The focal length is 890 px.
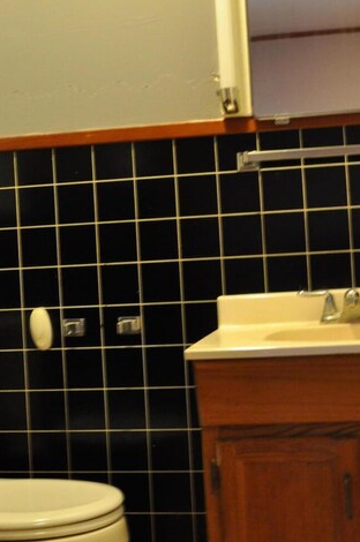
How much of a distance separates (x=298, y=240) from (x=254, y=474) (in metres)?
0.69

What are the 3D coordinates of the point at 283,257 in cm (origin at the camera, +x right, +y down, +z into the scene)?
(27, -4, 236)

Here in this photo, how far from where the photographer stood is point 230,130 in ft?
7.75

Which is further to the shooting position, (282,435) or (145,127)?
(145,127)

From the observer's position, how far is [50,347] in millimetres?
2450

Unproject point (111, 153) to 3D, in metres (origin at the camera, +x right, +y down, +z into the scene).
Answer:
(-0.19, -0.32, 2.43)

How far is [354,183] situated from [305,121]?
0.21 metres

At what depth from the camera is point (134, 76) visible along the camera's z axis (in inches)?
95.6

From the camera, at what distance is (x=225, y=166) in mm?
2375

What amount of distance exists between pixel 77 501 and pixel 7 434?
54cm

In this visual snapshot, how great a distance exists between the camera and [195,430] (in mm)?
2406

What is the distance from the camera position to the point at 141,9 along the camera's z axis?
2.42m

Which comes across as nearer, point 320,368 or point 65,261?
point 320,368

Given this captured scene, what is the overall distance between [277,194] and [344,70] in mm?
363

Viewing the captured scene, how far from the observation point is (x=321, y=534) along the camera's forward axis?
1.89 m

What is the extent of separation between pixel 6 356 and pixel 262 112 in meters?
0.97

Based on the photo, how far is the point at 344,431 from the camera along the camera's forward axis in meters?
1.88

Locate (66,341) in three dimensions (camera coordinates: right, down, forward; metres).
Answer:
(-0.31, 0.19, 2.45)

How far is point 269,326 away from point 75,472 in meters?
0.68

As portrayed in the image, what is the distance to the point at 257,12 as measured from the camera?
7.68ft

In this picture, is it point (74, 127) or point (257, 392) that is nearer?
point (257, 392)
